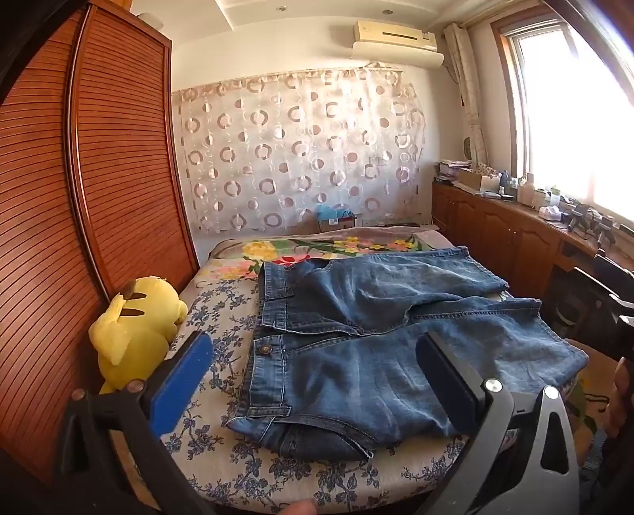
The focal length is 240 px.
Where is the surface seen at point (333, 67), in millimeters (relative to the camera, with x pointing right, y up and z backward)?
(159, 1734, -1637)

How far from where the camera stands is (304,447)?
19.7cm

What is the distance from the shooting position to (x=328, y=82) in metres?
1.696

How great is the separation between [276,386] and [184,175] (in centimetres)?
223.8

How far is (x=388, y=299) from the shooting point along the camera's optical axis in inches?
15.73

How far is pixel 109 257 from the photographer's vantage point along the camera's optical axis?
2.028 ft

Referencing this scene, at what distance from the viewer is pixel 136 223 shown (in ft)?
2.594

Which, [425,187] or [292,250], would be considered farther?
[425,187]

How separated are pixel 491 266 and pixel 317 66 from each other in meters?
2.169

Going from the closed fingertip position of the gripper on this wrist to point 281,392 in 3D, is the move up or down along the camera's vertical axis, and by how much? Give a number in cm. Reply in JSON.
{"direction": "down", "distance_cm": 12.5}

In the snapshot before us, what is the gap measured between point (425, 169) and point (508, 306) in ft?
6.924

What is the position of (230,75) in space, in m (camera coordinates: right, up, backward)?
(-0.756, 1.684, -1.601)

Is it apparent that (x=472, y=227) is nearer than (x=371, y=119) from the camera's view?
Yes

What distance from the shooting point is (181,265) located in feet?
3.835

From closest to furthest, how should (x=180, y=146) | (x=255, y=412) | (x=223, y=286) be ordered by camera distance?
(x=255, y=412), (x=223, y=286), (x=180, y=146)

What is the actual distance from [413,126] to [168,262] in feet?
7.275

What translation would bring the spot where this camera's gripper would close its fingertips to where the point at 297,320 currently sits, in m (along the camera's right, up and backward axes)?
(-0.030, -0.062, -0.277)

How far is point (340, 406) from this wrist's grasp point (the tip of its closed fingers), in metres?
0.166

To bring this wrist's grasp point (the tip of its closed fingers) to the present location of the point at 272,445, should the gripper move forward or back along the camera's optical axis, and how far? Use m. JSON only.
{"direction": "forward", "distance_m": 0.074}

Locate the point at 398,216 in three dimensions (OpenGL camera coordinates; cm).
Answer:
(79.8, 45.9, -222.5)

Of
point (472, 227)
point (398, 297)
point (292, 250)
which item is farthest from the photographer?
point (472, 227)

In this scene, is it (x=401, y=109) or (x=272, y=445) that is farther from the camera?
(x=401, y=109)

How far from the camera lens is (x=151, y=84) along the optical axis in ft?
2.453

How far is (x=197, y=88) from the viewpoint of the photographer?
1593mm

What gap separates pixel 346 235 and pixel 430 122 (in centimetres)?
155.2

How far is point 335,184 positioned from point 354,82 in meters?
0.985

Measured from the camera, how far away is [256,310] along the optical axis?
454mm
